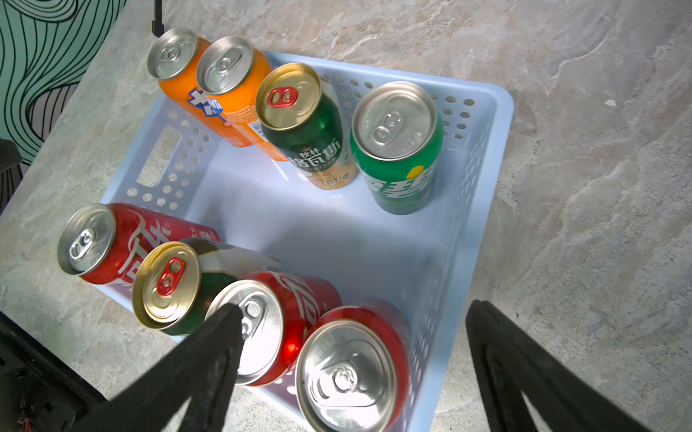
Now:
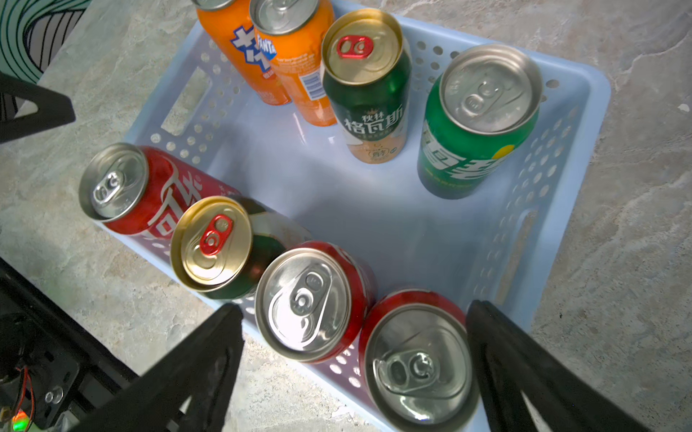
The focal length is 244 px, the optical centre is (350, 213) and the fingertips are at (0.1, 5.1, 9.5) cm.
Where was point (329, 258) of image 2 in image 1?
[265, 287]
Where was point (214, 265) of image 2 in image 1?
[169, 304]
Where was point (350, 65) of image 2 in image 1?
[281, 113]
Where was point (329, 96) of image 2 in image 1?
[269, 140]
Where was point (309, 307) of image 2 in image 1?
[248, 333]
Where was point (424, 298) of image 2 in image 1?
[349, 315]
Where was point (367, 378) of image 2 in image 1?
[300, 395]
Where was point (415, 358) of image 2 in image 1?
[337, 372]
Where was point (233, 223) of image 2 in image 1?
[185, 264]
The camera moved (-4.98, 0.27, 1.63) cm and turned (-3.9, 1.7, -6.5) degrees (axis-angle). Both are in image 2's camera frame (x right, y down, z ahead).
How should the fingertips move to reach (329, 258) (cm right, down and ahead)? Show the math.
In image 1: (265, 287)
Lens distortion: small
With the camera's turn undone = (265, 287) rotated by (3.9, -1.7, 6.5) degrees = (251, 260)
Parallax in x = 251 - 329 = -78 px
Pixels from centre = 251 - 350 = -99 px
Depth = (focal length * move right - pixels from centre * move ahead) / parallax = (244 * (-4.98) - (-99) * 1.63) / (-78) = (-1215.12 - (-161.37)) / (-78) = -1053.75 / (-78) = 13.5 cm
Right of the camera = (x - centre x) * depth / focal length = (329 - 350) * 13.5 / 244 = -1.2 cm
Down from the camera = (y - centre y) * depth / focal length = (258 - 213) * 13.5 / 244 = 2.5 cm
Offset = (right, down, depth) - fingertips = (-1.2, 2.5, 13.5) - (0.1, 5.1, 9.5) = (-1.3, -2.6, 4.0) cm
Between the fingers? no
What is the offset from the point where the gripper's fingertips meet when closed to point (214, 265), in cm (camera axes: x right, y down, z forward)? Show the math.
In image 1: (169, 304)
Lens distortion: small
With the camera's turn undone = (169, 304) rotated by (3.9, -1.7, 6.5) degrees = (153, 266)
Parallax in x = 153 - 214 = -61 px
Pixels from centre = 153 - 350 = -197 px
Depth = (focal length * move right - pixels from centre * move ahead) / parallax = (244 * (-4.98) - (-197) * 1.63) / (-61) = (-1215.12 - (-321.11)) / (-61) = -894.01 / (-61) = 14.7 cm
Right of the camera ≈ -8.3 cm
Down from the camera ≈ 2.9 cm
Offset = (right, down, depth) - fingertips = (-8.3, 2.9, 14.7) - (0.1, 5.1, 9.5) = (-8.4, -2.2, 5.2) cm
Between the fingers? no
